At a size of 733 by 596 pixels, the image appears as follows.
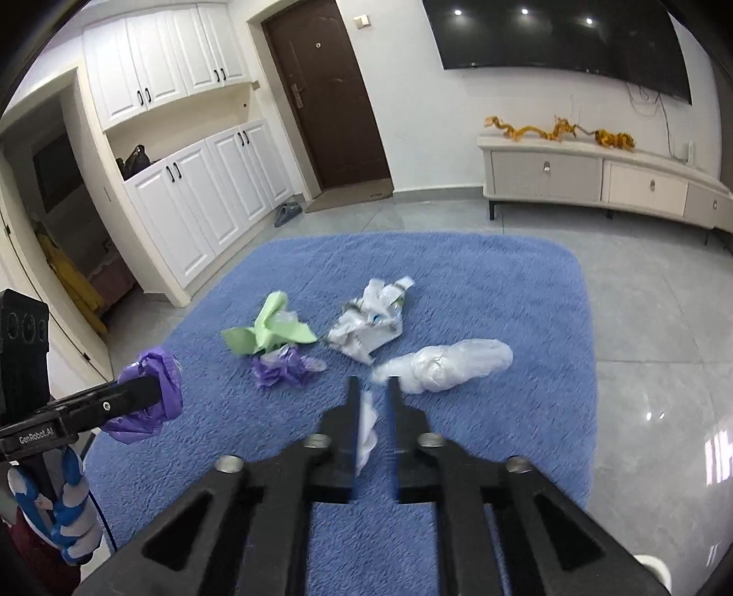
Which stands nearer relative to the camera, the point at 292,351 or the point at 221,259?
the point at 292,351

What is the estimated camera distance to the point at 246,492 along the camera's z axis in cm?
6.3

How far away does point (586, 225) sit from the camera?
1.089 meters

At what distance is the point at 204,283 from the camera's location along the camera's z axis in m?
1.711

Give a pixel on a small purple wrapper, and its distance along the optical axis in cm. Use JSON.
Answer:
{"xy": [284, 369], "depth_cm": 24.6}

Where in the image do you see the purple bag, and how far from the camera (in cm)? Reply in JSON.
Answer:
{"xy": [172, 389], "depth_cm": 14.1}

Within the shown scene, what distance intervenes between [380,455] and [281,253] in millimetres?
413

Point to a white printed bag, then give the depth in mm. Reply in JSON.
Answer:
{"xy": [371, 321], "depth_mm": 251}

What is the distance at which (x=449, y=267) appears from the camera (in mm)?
325

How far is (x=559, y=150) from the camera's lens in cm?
92.4

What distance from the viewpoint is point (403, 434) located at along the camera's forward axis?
0.090 meters

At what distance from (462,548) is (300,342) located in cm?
27.0

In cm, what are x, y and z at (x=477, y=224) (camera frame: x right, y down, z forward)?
(53.2, -44.7, 131.6)

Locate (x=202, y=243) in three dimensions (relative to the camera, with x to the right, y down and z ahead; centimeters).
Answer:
(-117.1, -47.7, 165.0)

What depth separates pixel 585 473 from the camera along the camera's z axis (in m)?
0.126

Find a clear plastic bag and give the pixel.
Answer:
(449, 362)

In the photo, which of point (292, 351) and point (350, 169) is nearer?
point (292, 351)

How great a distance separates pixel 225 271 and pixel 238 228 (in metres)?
0.402

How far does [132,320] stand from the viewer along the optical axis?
1.773m

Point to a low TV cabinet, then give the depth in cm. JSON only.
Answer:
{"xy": [596, 174], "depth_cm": 90.8}

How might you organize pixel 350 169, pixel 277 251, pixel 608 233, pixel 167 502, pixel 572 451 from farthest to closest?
pixel 350 169 → pixel 608 233 → pixel 277 251 → pixel 167 502 → pixel 572 451

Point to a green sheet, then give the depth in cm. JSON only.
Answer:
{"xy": [270, 326], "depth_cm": 28.3}

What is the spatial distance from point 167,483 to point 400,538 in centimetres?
24.4
